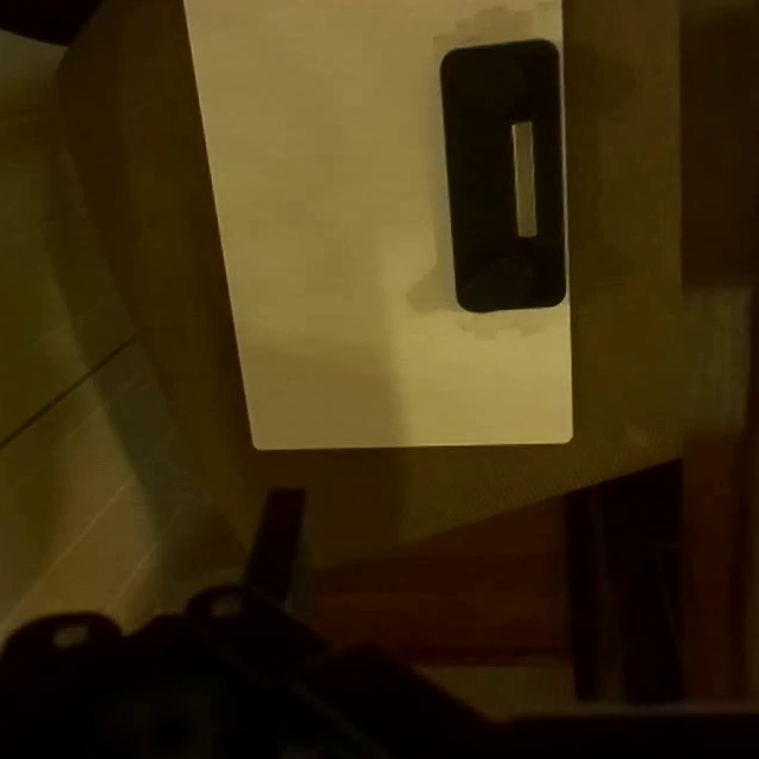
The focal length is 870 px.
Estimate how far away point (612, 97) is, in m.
0.45
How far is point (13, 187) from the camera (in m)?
0.66
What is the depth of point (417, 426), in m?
0.53
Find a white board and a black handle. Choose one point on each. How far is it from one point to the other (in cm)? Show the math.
White board: at (347, 233), depth ≈ 48.9 cm
Black handle: at (483, 187), depth ≈ 45.4 cm
Gap in the image plane ≈ 7.5 cm
Depth gap = 48.9 − 45.4 = 3.5 cm
Distance = √(gap in the image plane² + depth gap²) = √(7.5² + 3.5²) = 8.3 cm
